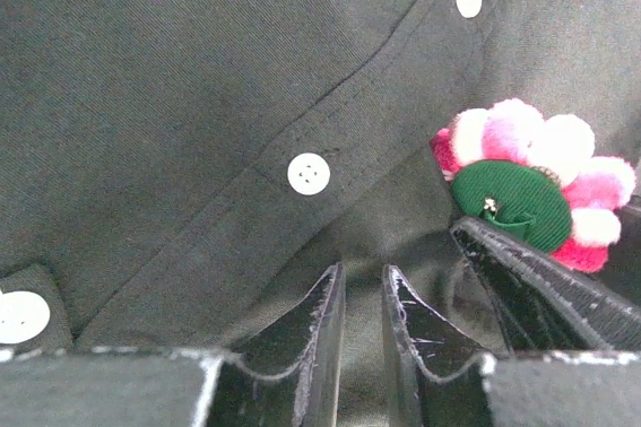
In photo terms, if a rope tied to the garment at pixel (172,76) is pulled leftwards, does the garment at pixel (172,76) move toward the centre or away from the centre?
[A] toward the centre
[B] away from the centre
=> B
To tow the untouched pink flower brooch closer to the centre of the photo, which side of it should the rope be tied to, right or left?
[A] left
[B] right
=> A
